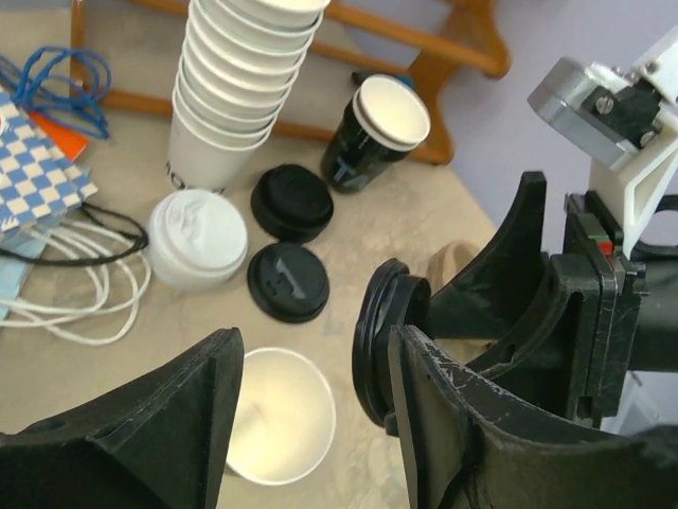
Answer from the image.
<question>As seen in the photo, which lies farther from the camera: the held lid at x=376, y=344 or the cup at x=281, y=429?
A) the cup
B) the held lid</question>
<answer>A</answer>
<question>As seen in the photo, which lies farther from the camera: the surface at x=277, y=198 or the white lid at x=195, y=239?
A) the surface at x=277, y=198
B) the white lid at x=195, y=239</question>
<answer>A</answer>
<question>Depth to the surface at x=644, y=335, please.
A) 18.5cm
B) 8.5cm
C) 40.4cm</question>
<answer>A</answer>
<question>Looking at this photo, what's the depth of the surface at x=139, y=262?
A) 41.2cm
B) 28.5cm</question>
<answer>A</answer>
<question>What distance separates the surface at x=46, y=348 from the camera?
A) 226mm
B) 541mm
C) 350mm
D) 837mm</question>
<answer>C</answer>
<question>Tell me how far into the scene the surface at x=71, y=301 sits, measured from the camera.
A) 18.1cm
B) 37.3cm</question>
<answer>B</answer>
